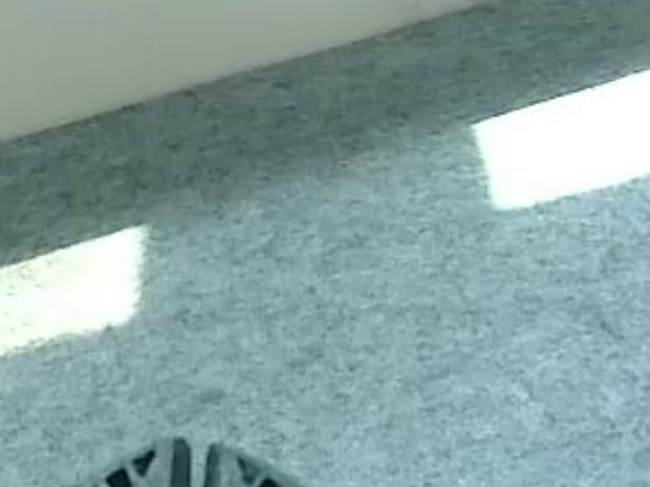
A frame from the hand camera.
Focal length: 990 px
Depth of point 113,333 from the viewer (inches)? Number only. 12.9
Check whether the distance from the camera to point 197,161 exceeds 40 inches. No.
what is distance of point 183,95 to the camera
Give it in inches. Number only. 18.3
